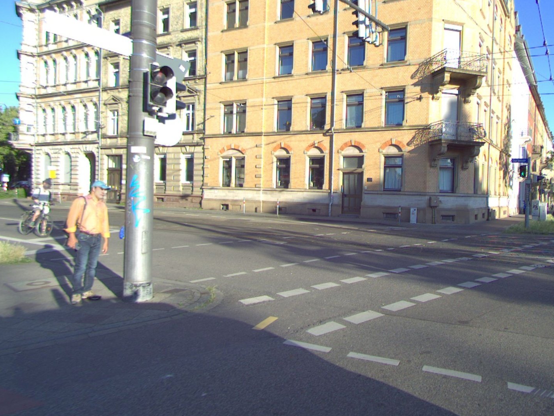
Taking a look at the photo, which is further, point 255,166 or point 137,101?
point 255,166

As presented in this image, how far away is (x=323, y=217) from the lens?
72.6 feet

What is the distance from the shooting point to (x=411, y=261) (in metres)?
8.69

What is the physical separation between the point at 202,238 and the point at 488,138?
782 inches

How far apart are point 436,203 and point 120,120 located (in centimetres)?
2480

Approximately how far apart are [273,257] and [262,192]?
52.7 ft

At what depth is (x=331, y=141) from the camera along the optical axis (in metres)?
22.8

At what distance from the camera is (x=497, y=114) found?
1037 inches

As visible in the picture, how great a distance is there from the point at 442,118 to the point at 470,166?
9.98ft

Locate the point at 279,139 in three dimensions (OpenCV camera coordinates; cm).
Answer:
(16, -420, 2455)

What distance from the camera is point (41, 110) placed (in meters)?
37.0

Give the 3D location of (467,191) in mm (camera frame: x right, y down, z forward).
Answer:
(10504, -859, 20612)

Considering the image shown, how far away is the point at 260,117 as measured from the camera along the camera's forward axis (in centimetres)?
2504

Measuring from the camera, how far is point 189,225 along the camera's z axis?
55.6 feet

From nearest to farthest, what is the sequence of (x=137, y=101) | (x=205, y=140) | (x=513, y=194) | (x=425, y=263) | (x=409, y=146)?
(x=137, y=101) < (x=425, y=263) < (x=409, y=146) < (x=205, y=140) < (x=513, y=194)

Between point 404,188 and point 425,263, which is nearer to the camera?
point 425,263

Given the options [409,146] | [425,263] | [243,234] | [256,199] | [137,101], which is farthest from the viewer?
[256,199]

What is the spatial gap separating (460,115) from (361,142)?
217 inches

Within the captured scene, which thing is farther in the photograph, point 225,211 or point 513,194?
point 513,194

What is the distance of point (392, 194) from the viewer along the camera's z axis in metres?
21.1

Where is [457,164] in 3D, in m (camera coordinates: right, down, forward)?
(9.93, -2.28, 20.54)

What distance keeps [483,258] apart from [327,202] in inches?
549

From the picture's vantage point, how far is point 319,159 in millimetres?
25788
